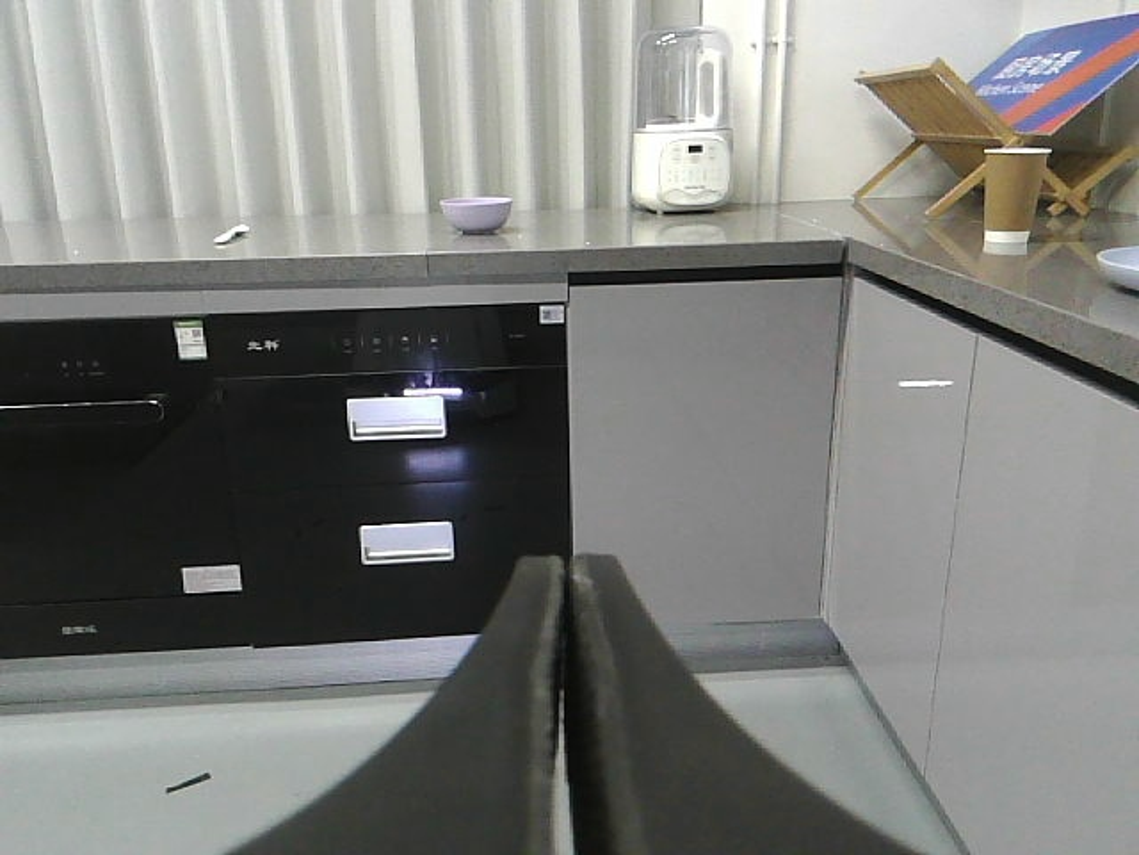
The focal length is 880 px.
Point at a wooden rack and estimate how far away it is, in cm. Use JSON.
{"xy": [944, 105], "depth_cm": 165.6}
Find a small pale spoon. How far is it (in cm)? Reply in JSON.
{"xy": [234, 232], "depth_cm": 165.8}
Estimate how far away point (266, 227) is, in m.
1.787
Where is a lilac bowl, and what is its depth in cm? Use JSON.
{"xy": [477, 214], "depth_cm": 159.3}
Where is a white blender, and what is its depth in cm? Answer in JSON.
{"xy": [684, 123], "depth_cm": 184.2}
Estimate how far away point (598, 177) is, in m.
2.078
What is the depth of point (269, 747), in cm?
155.1
